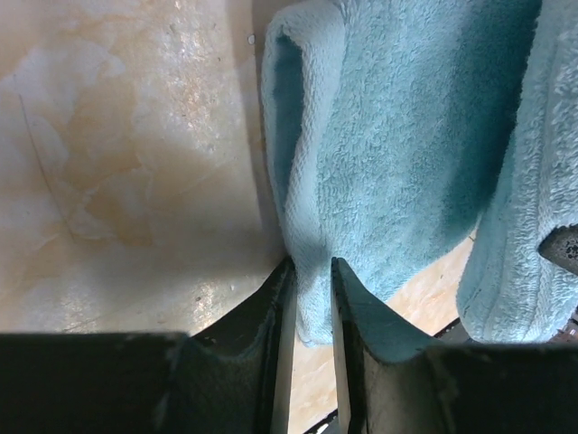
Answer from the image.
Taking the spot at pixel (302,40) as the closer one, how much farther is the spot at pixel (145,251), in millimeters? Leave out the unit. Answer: 21
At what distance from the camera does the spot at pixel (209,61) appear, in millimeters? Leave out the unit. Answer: 94
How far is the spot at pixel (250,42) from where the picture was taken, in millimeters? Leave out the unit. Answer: 97
